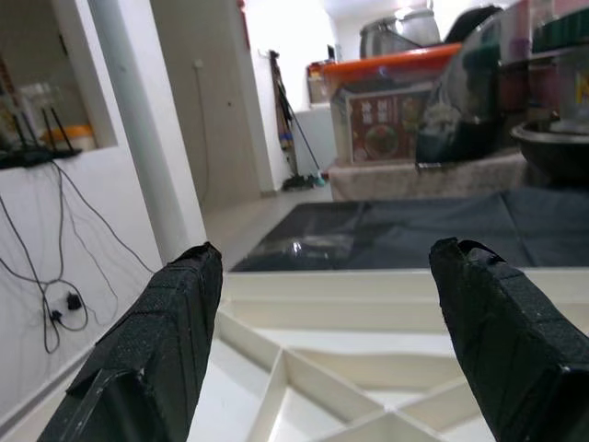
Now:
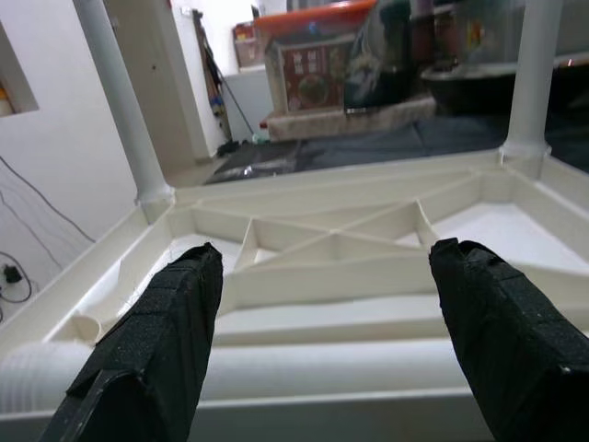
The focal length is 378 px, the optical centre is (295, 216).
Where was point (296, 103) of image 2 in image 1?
[362, 154]
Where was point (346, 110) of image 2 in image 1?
[418, 165]
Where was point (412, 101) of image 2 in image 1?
[497, 158]
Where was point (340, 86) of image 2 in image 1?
[413, 137]
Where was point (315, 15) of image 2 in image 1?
[388, 62]
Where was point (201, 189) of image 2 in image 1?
[233, 277]
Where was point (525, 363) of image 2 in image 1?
on the gripper
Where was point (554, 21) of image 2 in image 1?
out of view
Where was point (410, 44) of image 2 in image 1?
[498, 93]
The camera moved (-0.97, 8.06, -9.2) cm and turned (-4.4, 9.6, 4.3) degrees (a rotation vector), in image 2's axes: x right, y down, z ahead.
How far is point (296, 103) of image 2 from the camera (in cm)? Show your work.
In image 1: (362, 154)
Lens distortion: small
With the camera's turn undone = (362, 154) rotated by (4.4, -9.6, -4.3) degrees = (293, 122)
Parallax in y = 122 - 103 = 19 px
Pixels from centre = 122 - 216 = -94 px
Depth = (focal length · move down - pixels from centre · move ahead) / parallax = (378 · 8.06 - (-94) · (-9.2)) / 19 = (3046.68 - 864.8) / 19 = 2181.88 / 19 = 114.8 cm
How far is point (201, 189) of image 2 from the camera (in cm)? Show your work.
In image 1: (233, 277)
Lens distortion: small
With the camera's turn undone = (233, 277) rotated by (4.4, -9.6, -4.3) degrees = (170, 256)
Parallax in y = 256 - 189 = 67 px
Pixels from centre = 256 - 216 = 40 px
Depth = (focal length · move down - pixels from centre · move ahead) / parallax = (378 · 8.06 - 40 · (-9.2)) / 67 = (3046.68 - (-368)) / 67 = 3414.68 / 67 = 51.0 cm
